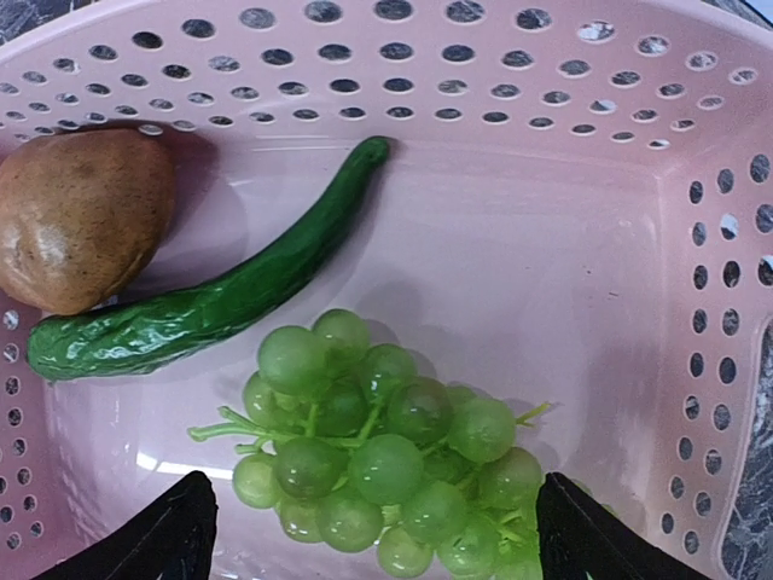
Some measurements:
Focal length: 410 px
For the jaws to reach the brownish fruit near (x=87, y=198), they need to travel 3.3 inches left, 2.7 inches up and 1.4 inches forward.
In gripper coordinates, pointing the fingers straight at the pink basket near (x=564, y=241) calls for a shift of 2.6 inches right and 1.8 inches up.
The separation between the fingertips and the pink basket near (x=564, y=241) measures 4.1 inches.
